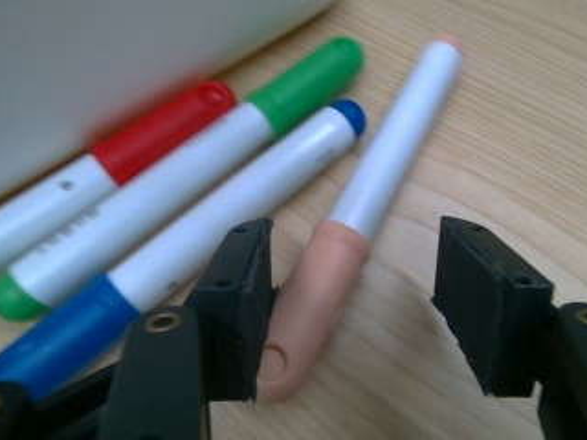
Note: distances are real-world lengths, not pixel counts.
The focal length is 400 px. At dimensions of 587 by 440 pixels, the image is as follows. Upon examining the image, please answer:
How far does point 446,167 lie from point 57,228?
4.71 inches

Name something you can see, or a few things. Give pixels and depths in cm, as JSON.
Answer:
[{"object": "green-capped marker", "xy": [210, 153], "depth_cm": 12.0}, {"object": "peach-capped marker", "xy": [393, 165], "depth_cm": 11.8}, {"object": "red-capped marker", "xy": [155, 132], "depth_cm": 12.3}, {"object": "blue-capped marker", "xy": [237, 197], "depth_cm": 11.4}]

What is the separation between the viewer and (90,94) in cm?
11.2

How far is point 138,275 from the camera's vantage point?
105mm

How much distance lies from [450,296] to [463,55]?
0.110 m

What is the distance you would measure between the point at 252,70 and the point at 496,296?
0.120 meters

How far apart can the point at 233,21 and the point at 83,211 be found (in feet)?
0.240

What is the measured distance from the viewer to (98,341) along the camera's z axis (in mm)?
102

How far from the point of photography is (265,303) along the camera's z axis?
8.1 centimetres

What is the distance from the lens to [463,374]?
0.338ft

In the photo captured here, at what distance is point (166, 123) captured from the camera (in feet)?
0.406

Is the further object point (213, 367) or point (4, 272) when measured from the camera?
point (4, 272)

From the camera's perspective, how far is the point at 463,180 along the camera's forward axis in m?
0.128

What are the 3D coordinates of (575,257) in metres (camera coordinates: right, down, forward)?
(0.086, 0.011, 0.115)

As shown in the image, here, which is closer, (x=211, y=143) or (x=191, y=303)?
(x=191, y=303)

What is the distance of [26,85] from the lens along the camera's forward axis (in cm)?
10.0

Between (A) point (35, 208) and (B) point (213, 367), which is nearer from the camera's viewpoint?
(B) point (213, 367)

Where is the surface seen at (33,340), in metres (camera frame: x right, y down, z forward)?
(-0.061, 0.029, 0.099)
